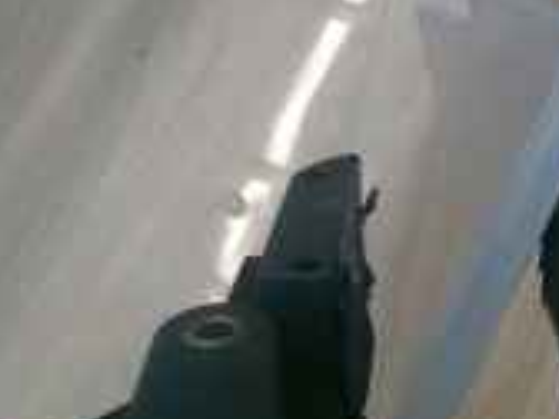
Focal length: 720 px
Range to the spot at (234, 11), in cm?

~19.9 centimetres

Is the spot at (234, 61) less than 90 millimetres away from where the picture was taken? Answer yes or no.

no

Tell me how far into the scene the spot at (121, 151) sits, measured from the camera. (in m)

~0.196 metres

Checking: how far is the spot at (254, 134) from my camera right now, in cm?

~18.7 centimetres

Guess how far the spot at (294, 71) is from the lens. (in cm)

~18.9 centimetres

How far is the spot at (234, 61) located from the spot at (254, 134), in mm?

~22 millimetres

